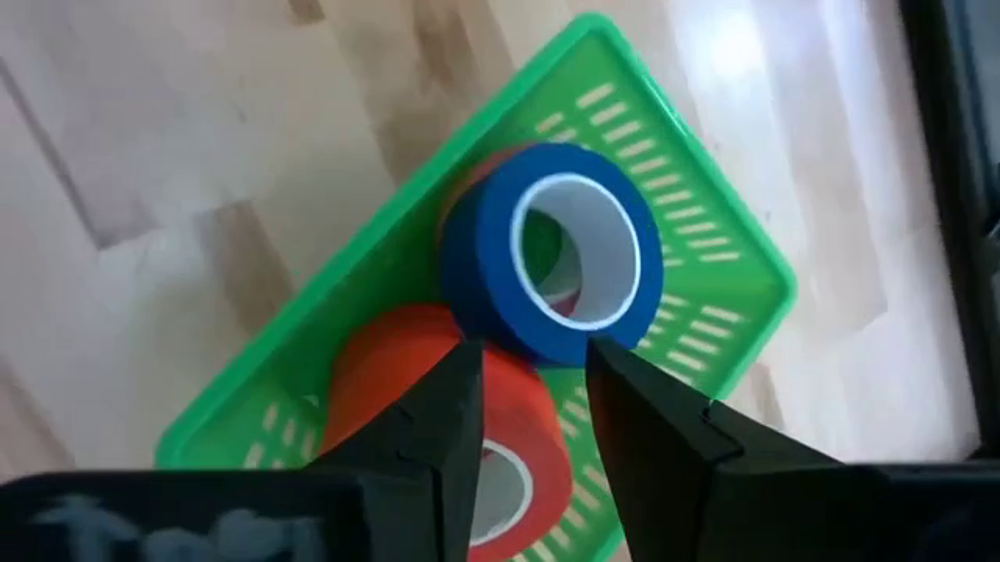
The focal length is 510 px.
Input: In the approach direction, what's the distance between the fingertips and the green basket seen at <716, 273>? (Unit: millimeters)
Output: That'd be 93 millimeters.
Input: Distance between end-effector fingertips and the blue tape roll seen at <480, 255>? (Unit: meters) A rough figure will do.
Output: Around 0.04 meters, I'd say.
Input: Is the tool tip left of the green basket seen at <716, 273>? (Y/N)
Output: Y
